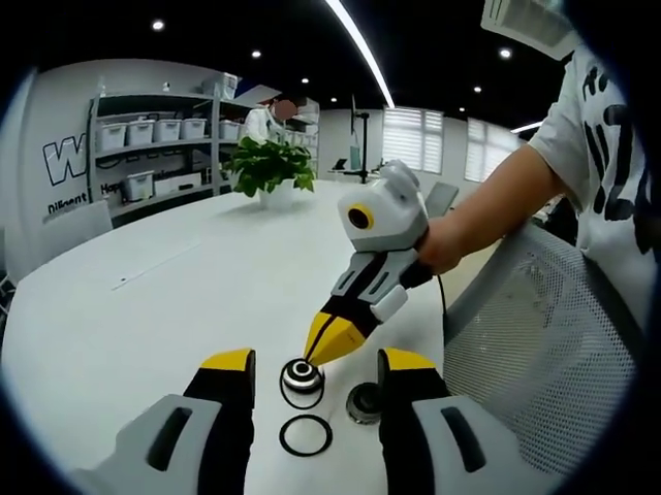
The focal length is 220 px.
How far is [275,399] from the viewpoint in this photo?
0.578 ft

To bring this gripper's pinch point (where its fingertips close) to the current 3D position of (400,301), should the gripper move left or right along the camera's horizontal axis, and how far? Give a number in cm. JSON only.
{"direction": "right", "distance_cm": 5.9}

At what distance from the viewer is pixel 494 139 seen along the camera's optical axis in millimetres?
3563

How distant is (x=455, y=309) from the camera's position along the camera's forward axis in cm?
28.8

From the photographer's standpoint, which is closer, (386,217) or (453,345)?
(386,217)

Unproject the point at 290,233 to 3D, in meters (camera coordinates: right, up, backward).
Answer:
(-0.097, 0.050, -0.610)

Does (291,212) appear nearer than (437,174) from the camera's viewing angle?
Yes

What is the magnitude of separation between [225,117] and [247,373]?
335.2cm

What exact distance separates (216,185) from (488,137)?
574.1 cm

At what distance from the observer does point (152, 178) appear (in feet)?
5.289

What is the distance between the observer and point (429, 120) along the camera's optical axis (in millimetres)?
4170

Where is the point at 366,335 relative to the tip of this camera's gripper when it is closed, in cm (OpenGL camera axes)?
(3.0, -1.2, -5.5)

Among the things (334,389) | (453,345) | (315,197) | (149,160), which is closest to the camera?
(334,389)

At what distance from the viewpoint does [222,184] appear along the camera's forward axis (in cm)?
244.4

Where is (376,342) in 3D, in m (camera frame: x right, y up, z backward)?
(0.065, -0.116, -0.255)

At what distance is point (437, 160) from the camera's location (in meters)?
4.430

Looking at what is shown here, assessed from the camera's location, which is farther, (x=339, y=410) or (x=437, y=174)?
(x=437, y=174)

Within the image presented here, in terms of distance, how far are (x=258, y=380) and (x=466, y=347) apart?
0.265m

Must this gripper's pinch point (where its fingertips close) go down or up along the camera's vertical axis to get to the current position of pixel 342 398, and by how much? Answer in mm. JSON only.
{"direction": "down", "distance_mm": 89}

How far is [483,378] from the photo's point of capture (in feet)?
0.543

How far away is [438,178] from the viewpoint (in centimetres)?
459.1

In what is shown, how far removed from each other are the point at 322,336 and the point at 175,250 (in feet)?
1.648

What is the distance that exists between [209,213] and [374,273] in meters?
0.815

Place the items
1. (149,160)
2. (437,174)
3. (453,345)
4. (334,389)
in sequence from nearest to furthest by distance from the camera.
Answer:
(334,389) < (453,345) < (149,160) < (437,174)

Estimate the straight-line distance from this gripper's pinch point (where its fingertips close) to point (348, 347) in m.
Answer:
0.055

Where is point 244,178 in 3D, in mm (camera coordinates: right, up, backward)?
(-311, 279, -768)

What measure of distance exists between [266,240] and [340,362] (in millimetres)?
398
